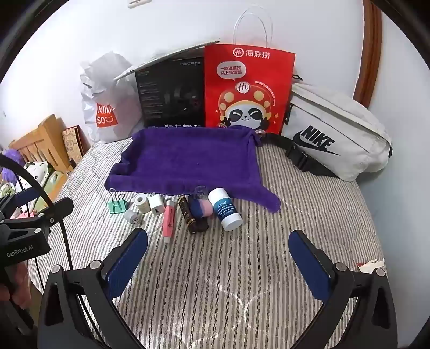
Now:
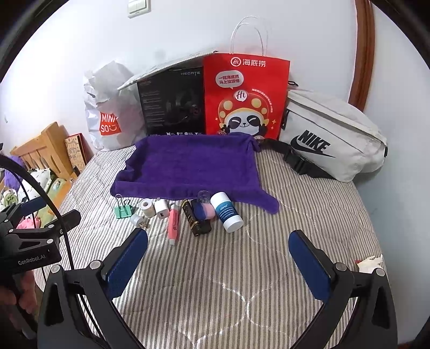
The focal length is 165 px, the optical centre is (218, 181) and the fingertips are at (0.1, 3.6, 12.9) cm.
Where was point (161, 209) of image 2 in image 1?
[156, 205]
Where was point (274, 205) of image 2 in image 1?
[275, 203]
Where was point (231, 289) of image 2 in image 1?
[228, 292]
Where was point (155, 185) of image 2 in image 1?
[150, 179]
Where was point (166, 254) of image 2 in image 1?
[160, 253]
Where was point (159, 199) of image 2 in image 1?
[154, 194]
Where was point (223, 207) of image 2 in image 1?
[221, 204]
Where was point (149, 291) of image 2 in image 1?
[143, 291]
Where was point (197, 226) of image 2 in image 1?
[193, 223]
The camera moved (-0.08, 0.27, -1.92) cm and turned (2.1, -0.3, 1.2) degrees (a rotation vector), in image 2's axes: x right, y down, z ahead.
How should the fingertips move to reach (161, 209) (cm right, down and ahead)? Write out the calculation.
Match in image 1: (156, 205)
Lens distortion: small
Corrected for the turn = (156, 205) rotated by (-2.1, 0.3, -1.2) degrees = (157, 212)
Parallax in x = 157 − 161 = -4 px, too small to triangulate
Estimated depth ≈ 30.6 cm
Right of the camera ≈ -11.1 cm
Down from the camera ≈ 5.4 cm
From the fingertips = (right, down, depth) − fingertips = (-11.1, 5.4, 30.6) − (0.1, 3.6, 12.9) = (-11.2, 1.8, 17.7) cm
Between the fingers? no
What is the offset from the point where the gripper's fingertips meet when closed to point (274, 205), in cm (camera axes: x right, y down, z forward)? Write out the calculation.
Match in image 1: (275, 203)
Lens distortion: small
Corrected for the turn = (275, 203) rotated by (-2.1, 0.3, -1.2) degrees = (277, 208)
Parallax in x = 277 − 274 = 3 px, too small to triangulate
Estimated depth ≈ 31.7 cm
Right of the camera ≈ 11.3 cm
Down from the camera ≈ 4.7 cm
From the fingertips = (right, down, depth) − fingertips = (11.3, 4.7, 31.7) − (0.1, 3.6, 12.9) = (11.2, 1.1, 18.8) cm
Between the fingers? no
